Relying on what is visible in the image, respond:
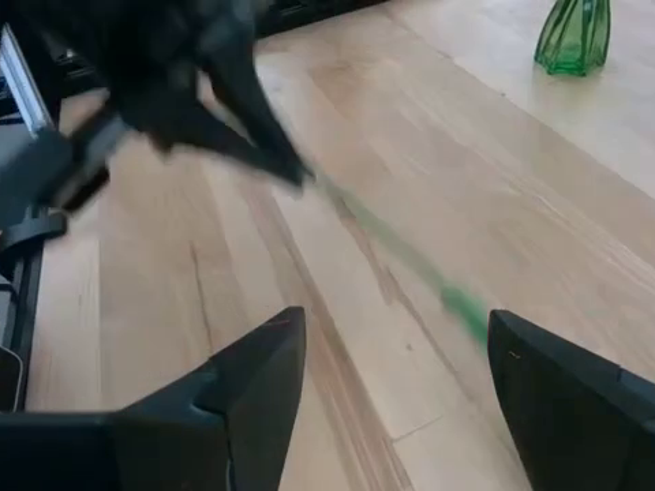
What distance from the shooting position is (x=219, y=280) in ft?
1.011

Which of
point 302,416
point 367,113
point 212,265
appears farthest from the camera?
point 367,113

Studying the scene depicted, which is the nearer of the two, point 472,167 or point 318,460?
point 318,460

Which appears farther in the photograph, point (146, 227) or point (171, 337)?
point (146, 227)

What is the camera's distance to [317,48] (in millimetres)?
543

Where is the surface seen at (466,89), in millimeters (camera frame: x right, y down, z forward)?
(136, -153, 423)

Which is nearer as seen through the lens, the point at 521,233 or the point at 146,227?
the point at 521,233

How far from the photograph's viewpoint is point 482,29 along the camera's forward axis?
1.667 feet

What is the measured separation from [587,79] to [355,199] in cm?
26.2

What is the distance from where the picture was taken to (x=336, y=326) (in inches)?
10.46

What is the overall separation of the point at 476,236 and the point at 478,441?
0.136 m

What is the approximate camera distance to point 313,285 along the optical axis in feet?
0.952

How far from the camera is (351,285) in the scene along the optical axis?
28.5cm

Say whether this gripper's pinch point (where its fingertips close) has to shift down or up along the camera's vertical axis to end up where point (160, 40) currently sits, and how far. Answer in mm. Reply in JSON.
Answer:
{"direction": "up", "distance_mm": 108}

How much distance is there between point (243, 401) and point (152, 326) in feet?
0.822

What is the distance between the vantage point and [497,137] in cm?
36.3

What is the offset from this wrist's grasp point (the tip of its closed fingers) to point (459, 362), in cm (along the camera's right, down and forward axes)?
(5.4, 4.4, 12.7)

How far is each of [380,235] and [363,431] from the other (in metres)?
0.137

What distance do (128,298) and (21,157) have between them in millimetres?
142

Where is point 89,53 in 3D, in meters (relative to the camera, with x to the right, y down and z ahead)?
(-0.101, -0.081, 0.194)

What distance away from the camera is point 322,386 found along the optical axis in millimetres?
241

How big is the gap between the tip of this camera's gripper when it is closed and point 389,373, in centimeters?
14.1

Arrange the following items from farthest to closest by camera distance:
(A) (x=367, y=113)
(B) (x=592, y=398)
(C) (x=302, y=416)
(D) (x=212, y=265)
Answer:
(A) (x=367, y=113) > (D) (x=212, y=265) > (C) (x=302, y=416) > (B) (x=592, y=398)

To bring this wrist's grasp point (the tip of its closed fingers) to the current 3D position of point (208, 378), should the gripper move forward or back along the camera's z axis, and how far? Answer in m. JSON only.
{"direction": "back", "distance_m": 0.039}

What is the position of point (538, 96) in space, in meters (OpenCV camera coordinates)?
(0.196, -0.138, 0.395)

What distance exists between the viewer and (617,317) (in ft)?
0.771

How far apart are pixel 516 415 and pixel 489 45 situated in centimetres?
48.7
